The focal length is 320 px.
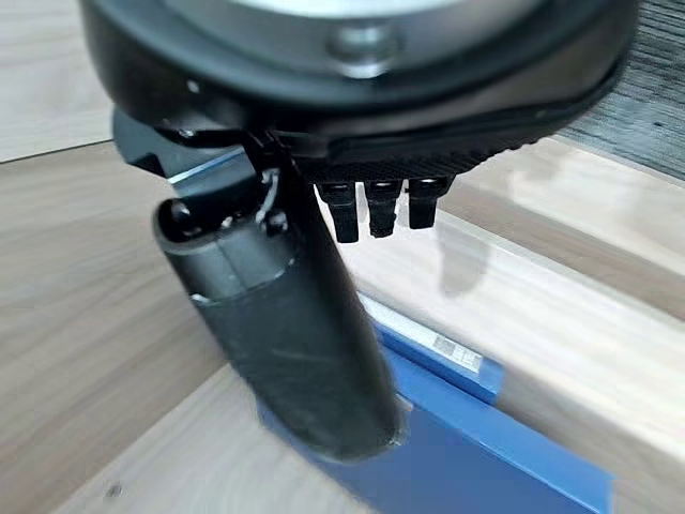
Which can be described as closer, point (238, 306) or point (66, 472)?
point (238, 306)

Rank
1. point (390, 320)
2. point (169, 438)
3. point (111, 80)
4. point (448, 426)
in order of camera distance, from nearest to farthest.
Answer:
1. point (111, 80)
2. point (448, 426)
3. point (390, 320)
4. point (169, 438)

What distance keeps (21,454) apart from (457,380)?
37.1 centimetres

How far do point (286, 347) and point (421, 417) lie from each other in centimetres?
21.1

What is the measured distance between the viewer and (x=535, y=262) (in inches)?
8.98

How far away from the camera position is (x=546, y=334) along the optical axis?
0.244 m

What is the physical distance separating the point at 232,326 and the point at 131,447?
43.1 centimetres

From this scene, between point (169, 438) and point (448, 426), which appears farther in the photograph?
point (169, 438)

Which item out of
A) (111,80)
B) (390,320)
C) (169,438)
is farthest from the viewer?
(169,438)

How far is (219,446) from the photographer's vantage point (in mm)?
396

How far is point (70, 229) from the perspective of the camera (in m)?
0.225

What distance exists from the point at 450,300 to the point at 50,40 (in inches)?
12.31

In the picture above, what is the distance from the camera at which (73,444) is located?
1.002 ft

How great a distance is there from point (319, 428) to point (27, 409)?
30.7cm

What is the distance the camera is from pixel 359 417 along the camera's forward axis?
87 mm

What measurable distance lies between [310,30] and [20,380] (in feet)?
1.085

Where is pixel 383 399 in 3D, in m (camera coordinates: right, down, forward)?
(0.012, 0.037, 0.091)

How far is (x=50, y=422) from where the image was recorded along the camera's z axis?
0.910 ft

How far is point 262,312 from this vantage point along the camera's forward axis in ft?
0.208

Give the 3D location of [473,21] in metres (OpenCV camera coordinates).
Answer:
(0.017, -0.032, 0.042)

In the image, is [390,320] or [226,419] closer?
[390,320]

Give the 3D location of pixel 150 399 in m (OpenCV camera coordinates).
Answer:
(-0.216, 0.148, 0.362)

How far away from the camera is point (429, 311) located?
28.9cm
